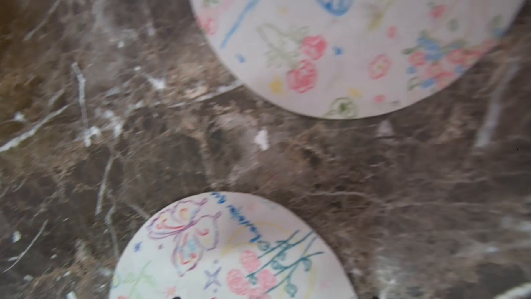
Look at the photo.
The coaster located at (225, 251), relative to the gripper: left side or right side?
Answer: Pretty sure it's left.
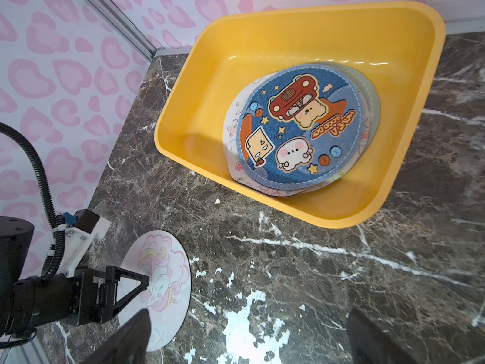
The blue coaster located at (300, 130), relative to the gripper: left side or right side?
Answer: Pretty sure it's right.
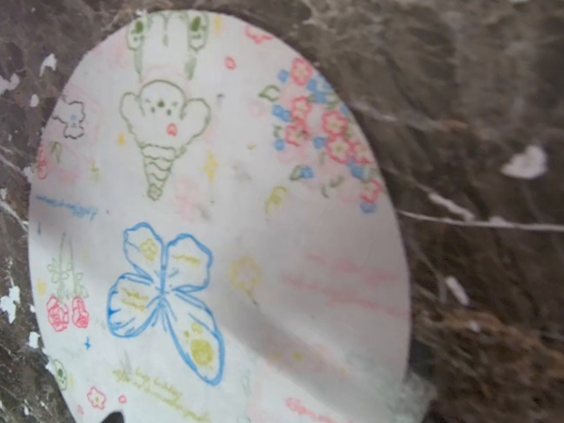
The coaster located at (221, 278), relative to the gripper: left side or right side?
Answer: Pretty sure it's left.
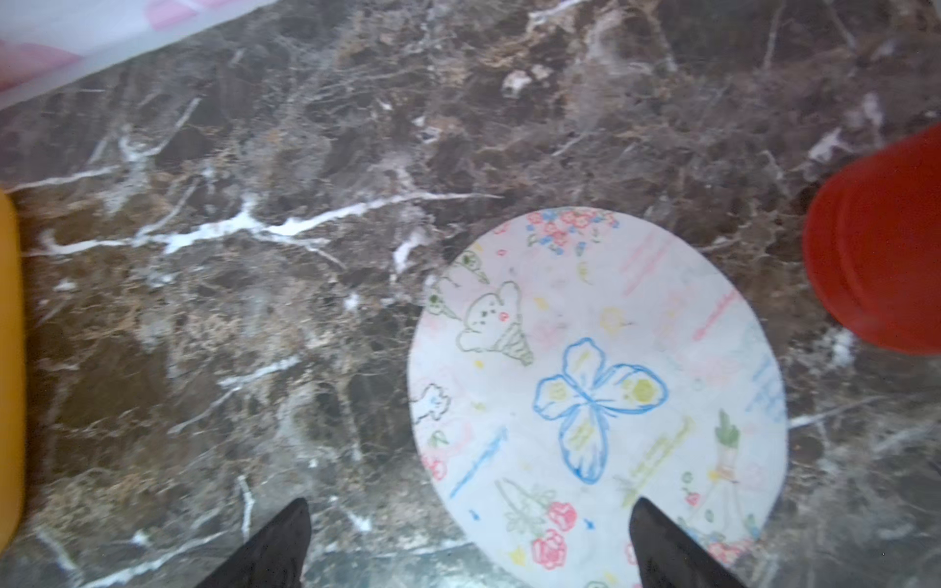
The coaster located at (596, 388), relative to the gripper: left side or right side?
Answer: Pretty sure it's right.
